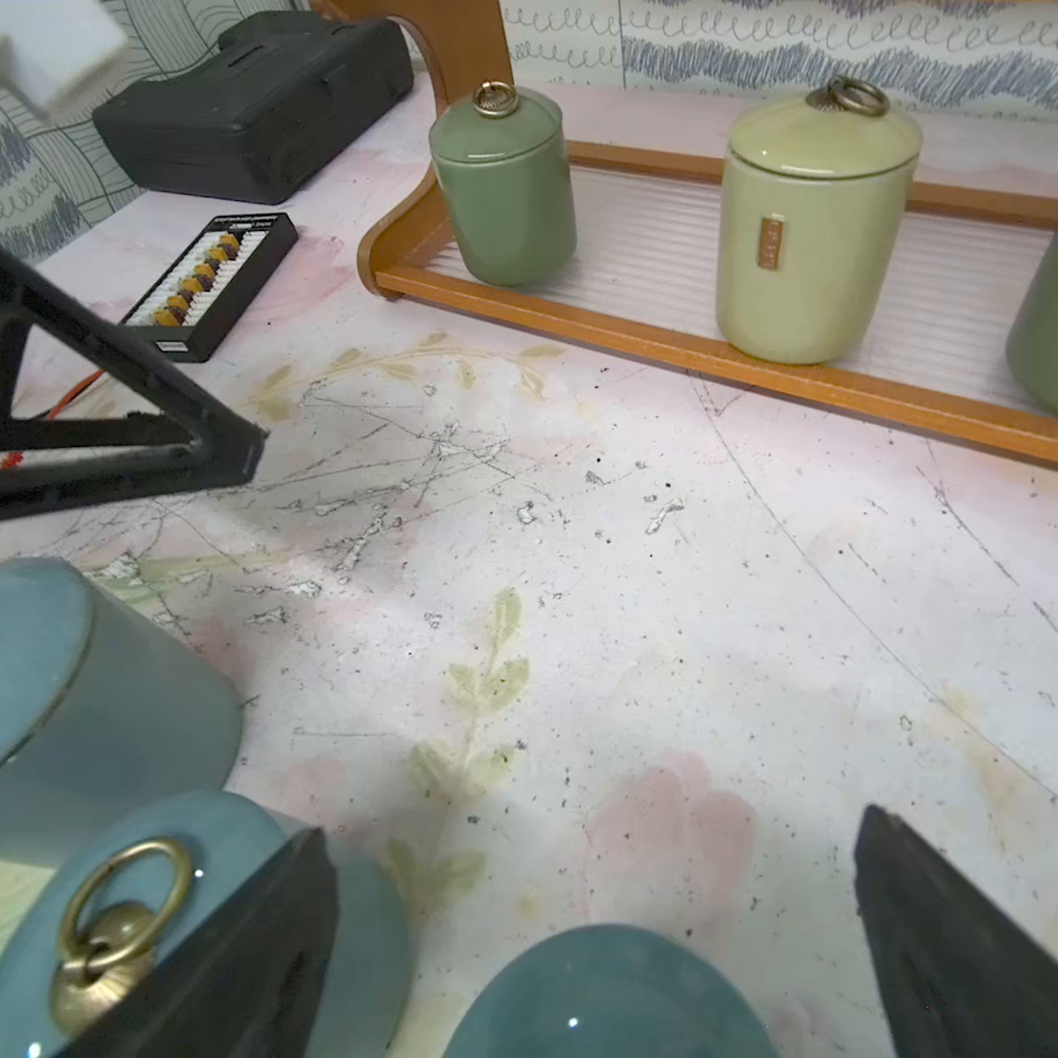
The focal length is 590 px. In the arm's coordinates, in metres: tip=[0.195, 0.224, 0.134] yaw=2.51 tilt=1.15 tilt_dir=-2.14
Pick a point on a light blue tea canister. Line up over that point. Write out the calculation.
Light blue tea canister: pixel (21, 714)
Spot straight below the gripper: (642, 946)
Offset right in the image ≈ -0.163 m
Offset up in the image ≈ 0.042 m
Image right, in the arm's axes = (cos(yaw), sin(yaw)) = (cos(2.51), sin(2.51)) = (-0.807, 0.590)
Image up, in the arm's axes = (-sin(yaw), cos(yaw)) = (-0.590, -0.807)
Move = offset right × image right + offset up × image up = -0.163 × (-0.807, 0.590) + 0.042 × (-0.590, -0.807) = (0.107, -0.130) m
New position = tip + move = (0.195, 0.224) + (0.107, -0.130) = (0.302, 0.094) m
Distance to move = √(0.107² + (-0.130)²) = 0.168 m
Lined up to begin with (within 0.02 m)? 0.168 ≥ 0.02, so no
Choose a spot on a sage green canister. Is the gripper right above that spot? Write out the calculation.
Sage green canister: pixel (497, 137)
Spot straight below the gripper: (642, 946)
Offset right in the image ≈ -0.053 m
Offset up in the image ≈ 0.312 m
Image right, in the arm's axes = (cos(yaw), sin(yaw)) = (cos(2.51), sin(2.51)) = (-0.807, 0.590)
Image up, in the arm's axes = (-sin(yaw), cos(yaw)) = (-0.590, -0.807)
Move = offset right × image right + offset up × image up = -0.053 × (-0.807, 0.590) + 0.312 × (-0.590, -0.807) = (-0.141, -0.283) m
New position = tip + move = (0.195, 0.224) + (-0.141, -0.283) = (0.054, -0.059) m
Distance to move = √((-0.141)² + (-0.283)²) = 0.316 m
Lined up (within 0.02 m)? 0.316 ≥ 0.02, so no
